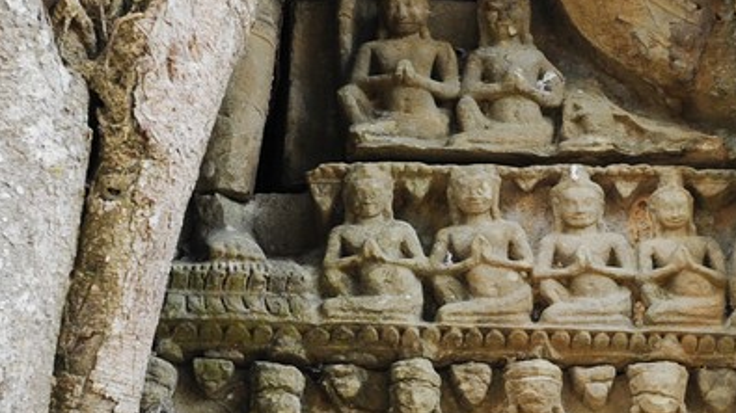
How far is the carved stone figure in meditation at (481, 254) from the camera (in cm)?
431.6
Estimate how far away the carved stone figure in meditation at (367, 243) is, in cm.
431.2
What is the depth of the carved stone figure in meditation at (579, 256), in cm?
431.6
